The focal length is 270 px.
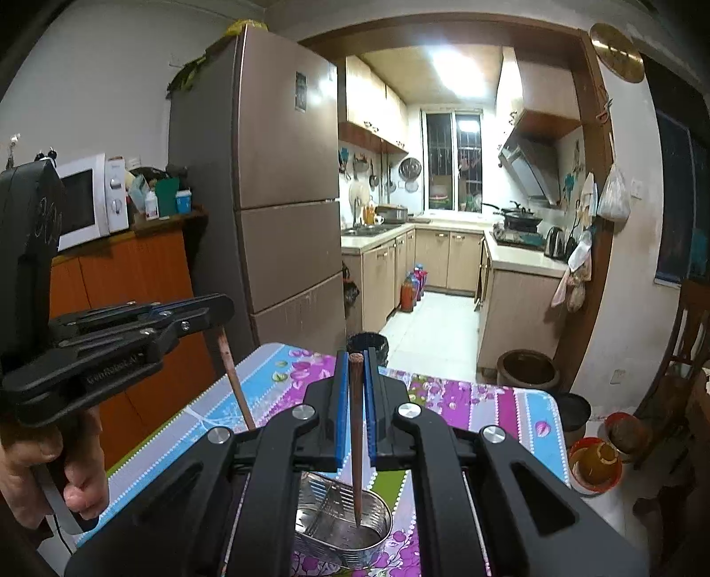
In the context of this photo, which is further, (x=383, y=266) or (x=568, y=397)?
(x=383, y=266)

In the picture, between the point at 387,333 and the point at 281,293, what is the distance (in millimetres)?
1436

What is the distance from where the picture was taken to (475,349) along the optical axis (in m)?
1.958

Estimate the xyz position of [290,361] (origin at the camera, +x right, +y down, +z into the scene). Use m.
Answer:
(-0.168, 0.172, 0.665)

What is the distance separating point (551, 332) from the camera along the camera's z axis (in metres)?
1.308

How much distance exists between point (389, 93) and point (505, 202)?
1.759m

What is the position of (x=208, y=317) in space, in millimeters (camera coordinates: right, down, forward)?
(-84, 13, 138)

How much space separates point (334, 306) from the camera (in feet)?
4.285

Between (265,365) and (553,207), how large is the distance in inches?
81.78

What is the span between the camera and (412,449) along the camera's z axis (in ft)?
0.217

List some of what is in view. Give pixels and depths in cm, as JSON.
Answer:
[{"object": "metal utensil holder", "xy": [344, 524], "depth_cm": 27.3}]

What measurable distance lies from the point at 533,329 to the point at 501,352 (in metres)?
0.253

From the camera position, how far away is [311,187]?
100.5cm

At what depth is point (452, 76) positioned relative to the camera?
5.896 feet

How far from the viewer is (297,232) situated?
0.985 meters

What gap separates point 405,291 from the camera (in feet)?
8.580

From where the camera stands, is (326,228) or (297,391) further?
(326,228)
